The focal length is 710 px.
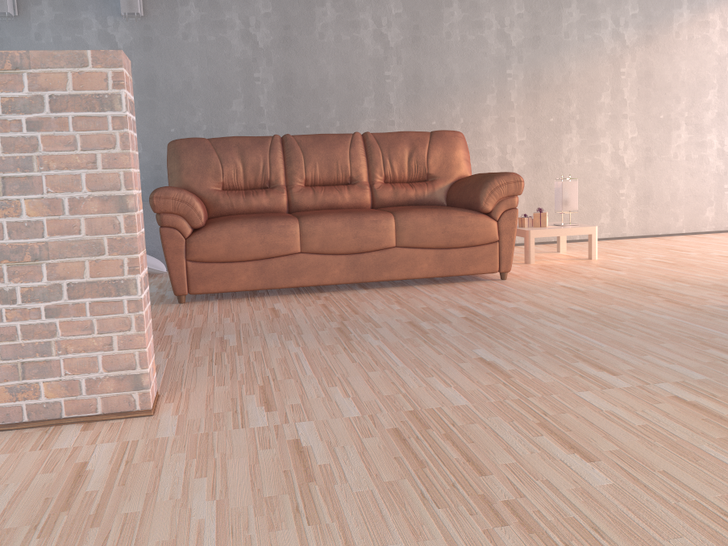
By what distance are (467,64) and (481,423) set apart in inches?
178

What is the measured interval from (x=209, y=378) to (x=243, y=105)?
355 cm

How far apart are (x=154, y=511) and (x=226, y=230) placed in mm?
2591

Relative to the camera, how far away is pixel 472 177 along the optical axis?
4.69m

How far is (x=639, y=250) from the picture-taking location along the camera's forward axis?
5.54 m

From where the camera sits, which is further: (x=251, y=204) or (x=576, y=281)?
(x=251, y=204)

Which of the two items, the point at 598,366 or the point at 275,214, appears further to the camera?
the point at 275,214

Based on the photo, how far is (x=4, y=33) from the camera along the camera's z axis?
520 cm

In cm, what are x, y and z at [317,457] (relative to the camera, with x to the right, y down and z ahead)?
(-12, 45, 177)

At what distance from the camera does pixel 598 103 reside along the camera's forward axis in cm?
619

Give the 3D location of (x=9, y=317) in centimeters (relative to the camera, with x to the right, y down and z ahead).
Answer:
(-100, 12, 202)

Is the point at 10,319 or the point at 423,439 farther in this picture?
the point at 10,319

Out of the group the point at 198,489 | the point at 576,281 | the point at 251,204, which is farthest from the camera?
the point at 251,204

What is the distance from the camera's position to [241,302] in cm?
397

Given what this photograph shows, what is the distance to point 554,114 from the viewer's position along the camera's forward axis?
241 inches

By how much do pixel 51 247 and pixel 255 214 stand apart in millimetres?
2372

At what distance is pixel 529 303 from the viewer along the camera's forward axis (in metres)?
3.60

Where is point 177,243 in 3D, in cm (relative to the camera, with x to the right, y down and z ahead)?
(-103, -16, 394)

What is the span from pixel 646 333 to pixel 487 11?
3.85m

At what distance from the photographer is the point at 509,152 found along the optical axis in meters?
6.08

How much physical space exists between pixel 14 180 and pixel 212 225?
2.03 meters

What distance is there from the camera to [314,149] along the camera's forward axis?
4758 mm

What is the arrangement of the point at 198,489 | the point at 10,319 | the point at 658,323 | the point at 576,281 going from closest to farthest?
the point at 198,489 → the point at 10,319 → the point at 658,323 → the point at 576,281
